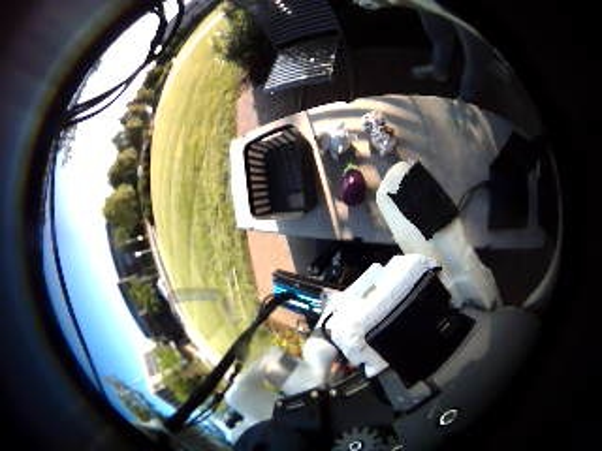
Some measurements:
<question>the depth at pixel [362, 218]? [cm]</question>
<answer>54.0</answer>
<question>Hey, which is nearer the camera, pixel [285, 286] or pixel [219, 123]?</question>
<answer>pixel [285, 286]</answer>
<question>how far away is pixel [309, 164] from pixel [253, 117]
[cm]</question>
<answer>132.3</answer>
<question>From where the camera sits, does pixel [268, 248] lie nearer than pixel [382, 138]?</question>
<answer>nope</answer>
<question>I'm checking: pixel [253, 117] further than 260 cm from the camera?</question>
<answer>nope</answer>
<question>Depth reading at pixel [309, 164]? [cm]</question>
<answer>54.1</answer>
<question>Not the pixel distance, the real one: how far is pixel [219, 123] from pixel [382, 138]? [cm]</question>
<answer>223.9</answer>
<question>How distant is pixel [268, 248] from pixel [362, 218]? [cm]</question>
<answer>126.8</answer>
